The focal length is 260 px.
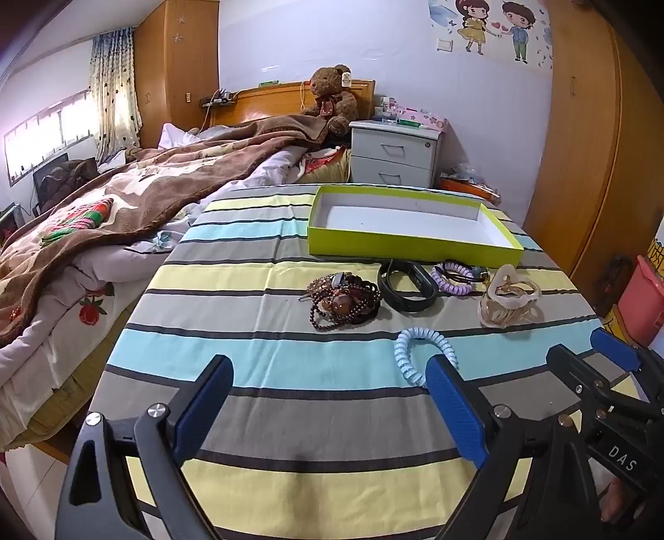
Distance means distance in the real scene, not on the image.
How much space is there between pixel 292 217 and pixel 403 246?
0.171 meters

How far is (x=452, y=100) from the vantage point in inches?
40.69

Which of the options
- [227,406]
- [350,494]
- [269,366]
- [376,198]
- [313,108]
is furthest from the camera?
[313,108]

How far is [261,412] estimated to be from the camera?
0.150m

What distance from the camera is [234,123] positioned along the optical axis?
168.5 cm

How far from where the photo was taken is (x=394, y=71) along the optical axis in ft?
3.521

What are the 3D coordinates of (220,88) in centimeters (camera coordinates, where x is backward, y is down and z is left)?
(-162.9, -176.5, 96.7)

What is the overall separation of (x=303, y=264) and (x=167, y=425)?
0.224 metres

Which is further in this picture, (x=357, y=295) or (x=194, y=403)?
(x=357, y=295)

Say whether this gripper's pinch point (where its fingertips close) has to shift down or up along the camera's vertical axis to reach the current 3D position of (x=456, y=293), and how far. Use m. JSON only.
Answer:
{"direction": "up", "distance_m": 0.026}

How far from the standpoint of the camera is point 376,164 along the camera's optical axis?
1.057 meters

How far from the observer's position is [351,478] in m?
0.118

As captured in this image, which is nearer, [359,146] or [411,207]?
[411,207]

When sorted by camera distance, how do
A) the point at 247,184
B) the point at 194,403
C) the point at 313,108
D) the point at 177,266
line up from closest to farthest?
the point at 194,403, the point at 177,266, the point at 247,184, the point at 313,108

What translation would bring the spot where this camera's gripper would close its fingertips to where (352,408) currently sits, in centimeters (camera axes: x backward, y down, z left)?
(-2.4, 4.7, -1.6)

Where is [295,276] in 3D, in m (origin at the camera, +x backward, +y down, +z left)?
(-0.258, -0.009, 0.033)

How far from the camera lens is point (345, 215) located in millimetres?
364

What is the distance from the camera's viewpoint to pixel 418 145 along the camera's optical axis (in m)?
0.915

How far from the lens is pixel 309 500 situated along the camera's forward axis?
0.350 ft

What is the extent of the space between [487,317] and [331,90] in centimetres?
133.7

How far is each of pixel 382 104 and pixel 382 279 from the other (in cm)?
141.4

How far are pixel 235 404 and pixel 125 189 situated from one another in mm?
1062

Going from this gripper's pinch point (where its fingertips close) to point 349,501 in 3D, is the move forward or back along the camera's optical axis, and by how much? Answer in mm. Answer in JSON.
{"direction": "back", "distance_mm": 24}

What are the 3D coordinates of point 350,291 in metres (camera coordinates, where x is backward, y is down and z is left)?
(-0.217, 0.005, -0.019)

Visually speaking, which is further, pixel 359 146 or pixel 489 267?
pixel 359 146

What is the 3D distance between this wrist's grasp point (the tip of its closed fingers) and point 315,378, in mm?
53

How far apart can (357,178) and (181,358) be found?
1148 mm
